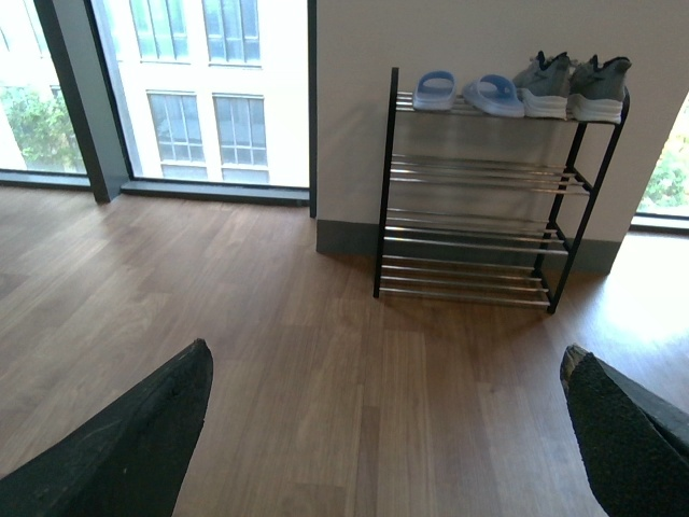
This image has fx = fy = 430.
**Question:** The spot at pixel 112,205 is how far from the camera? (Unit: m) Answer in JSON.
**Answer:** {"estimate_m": 1.66}

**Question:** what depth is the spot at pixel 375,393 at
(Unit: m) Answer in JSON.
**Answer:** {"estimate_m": 0.88}

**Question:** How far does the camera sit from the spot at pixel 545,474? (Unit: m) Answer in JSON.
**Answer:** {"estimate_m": 0.74}

